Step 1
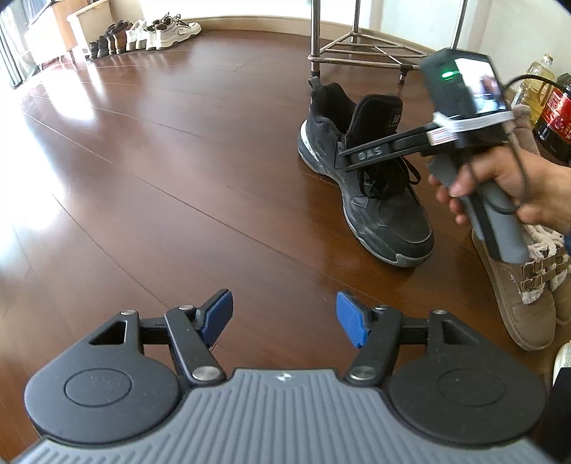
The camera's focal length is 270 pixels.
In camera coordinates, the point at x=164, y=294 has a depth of 34.1 centimetres.
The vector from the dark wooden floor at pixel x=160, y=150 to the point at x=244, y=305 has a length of 37.6 centimetres.
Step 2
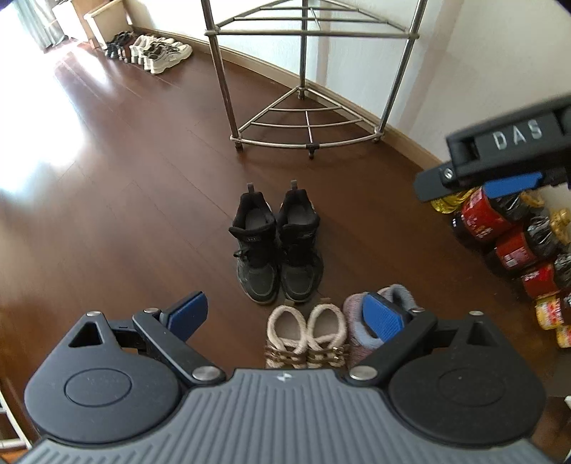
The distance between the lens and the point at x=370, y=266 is 72.9 centimetres.
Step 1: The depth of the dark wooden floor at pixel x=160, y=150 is 49.2 centimetres.
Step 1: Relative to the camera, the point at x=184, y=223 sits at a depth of 39.9 centimetres.
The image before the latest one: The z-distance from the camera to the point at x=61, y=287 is 33.6 centimetres.
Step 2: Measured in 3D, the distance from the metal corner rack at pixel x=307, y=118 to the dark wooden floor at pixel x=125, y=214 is 72.0 centimetres.
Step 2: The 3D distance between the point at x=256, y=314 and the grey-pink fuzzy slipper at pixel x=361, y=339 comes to 28.1 centimetres.
